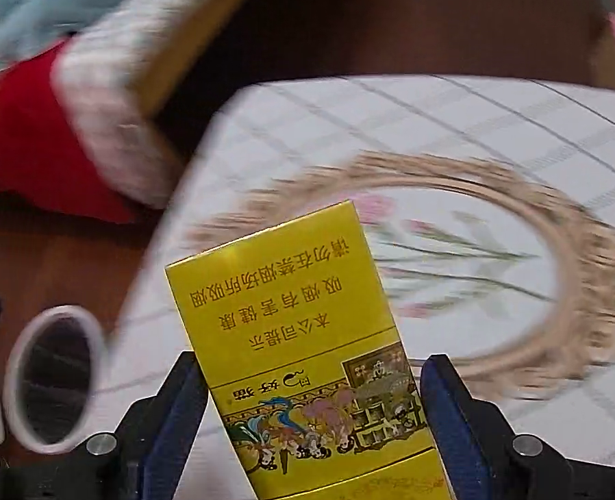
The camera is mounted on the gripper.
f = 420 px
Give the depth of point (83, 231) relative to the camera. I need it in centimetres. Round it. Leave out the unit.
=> 113
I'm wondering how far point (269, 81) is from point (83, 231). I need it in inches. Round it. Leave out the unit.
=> 28
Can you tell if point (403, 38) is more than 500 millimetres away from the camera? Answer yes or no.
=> yes
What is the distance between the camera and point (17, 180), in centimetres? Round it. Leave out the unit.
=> 99
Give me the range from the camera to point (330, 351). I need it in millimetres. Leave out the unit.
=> 110
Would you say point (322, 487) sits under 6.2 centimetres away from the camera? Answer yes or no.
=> no
